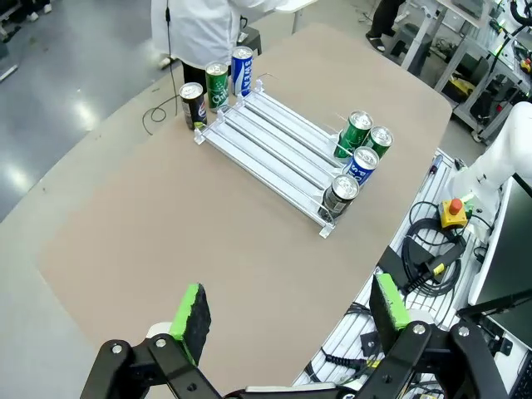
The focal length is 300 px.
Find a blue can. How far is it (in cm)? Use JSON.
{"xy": [364, 161], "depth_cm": 53.9}
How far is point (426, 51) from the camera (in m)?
1.909
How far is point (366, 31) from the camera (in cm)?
256.5
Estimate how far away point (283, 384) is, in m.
0.493
